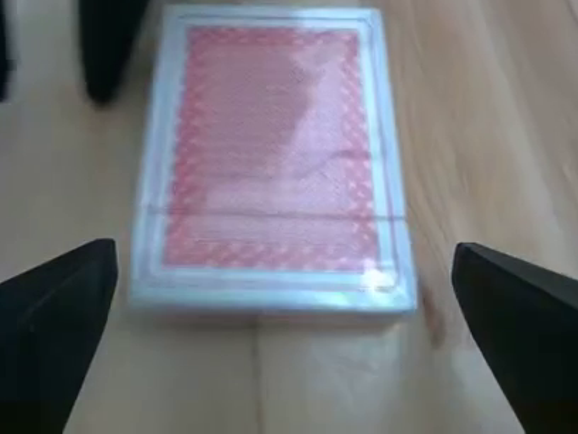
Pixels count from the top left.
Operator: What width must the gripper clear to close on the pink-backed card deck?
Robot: 7cm
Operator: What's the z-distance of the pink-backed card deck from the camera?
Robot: 12cm
